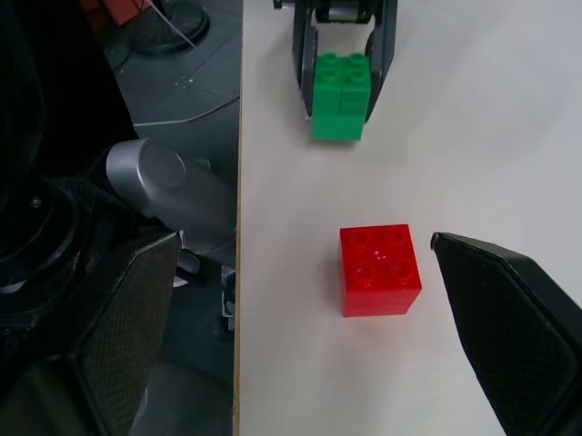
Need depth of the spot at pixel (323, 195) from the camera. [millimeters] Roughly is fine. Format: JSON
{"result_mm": 213}
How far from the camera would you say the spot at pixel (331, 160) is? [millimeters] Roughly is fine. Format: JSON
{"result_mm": 226}
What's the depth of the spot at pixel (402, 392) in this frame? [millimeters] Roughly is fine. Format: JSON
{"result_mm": 156}
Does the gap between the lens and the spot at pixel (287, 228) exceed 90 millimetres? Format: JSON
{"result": true}
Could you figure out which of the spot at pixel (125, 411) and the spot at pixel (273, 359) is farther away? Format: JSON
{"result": "spot at pixel (273, 359)"}
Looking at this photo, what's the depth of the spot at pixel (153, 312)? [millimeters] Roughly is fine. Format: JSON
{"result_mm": 79}
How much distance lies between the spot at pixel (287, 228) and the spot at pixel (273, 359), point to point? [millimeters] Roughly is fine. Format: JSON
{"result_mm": 71}
